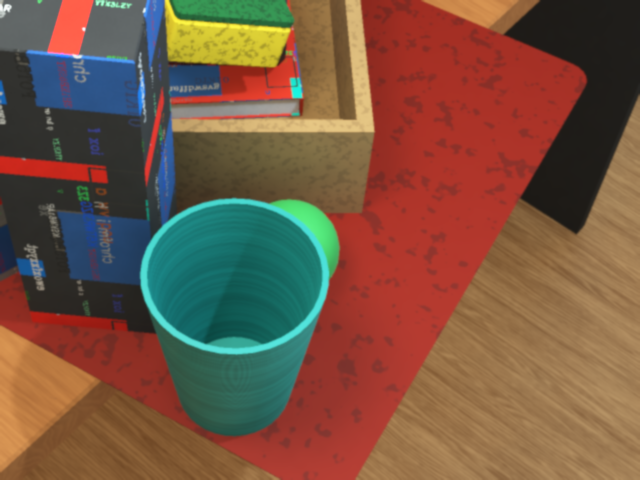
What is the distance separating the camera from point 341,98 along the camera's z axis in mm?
735

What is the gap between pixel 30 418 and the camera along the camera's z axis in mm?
613

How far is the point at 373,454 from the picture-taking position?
132.8cm

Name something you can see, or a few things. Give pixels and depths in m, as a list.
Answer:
- cup [234, 302]: 0.624 m

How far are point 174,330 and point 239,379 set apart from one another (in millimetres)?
43

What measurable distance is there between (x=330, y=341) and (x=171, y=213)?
11.5cm

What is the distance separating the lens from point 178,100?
28.56 inches

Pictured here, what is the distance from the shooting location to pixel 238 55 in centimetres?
68.2

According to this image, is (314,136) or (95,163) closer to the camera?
(95,163)

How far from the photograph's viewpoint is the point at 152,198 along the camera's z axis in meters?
0.565

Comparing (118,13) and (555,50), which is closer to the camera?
(118,13)

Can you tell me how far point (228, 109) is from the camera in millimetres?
737

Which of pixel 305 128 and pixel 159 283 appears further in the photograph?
pixel 305 128

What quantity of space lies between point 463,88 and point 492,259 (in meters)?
0.748

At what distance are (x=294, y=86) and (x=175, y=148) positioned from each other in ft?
0.394

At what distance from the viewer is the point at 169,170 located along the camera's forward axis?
2.037 ft

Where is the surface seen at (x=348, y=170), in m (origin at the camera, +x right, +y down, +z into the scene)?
(0.017, -0.041, 0.674)

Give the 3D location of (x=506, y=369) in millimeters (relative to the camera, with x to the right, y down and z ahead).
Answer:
(227, 158, 1406)
